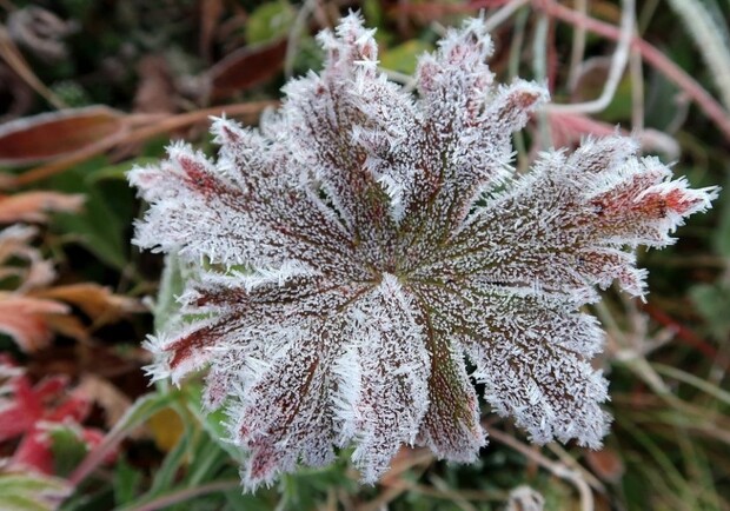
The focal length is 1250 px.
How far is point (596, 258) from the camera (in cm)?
13.0
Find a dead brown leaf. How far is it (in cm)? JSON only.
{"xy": [93, 302], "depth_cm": 17.5}
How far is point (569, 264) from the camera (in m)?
0.13
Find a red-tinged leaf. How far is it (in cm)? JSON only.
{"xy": [246, 68], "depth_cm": 18.7}
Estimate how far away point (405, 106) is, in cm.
13.2
